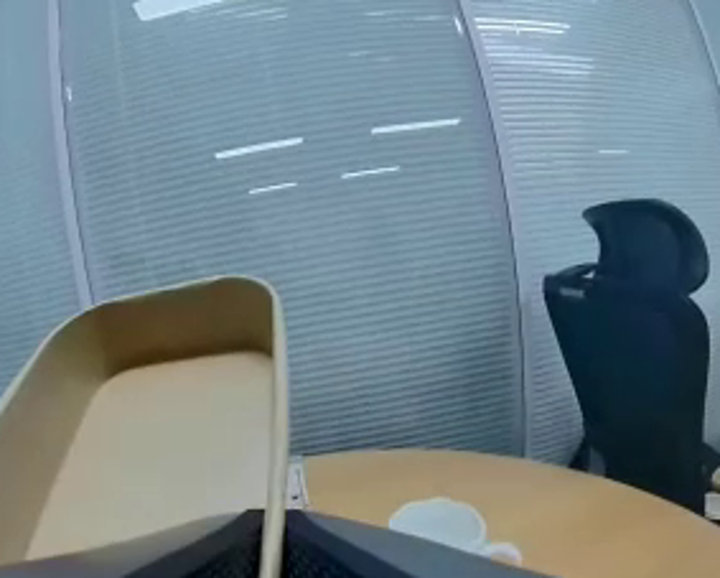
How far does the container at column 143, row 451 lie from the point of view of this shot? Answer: 5.1 in
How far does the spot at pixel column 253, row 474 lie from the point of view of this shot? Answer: 5.0 in
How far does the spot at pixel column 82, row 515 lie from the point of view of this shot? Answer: 4.3 in
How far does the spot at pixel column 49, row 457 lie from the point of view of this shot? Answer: 4.7 in
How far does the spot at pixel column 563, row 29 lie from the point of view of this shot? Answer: 38.3 in
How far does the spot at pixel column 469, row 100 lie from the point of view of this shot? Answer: 36.3 in
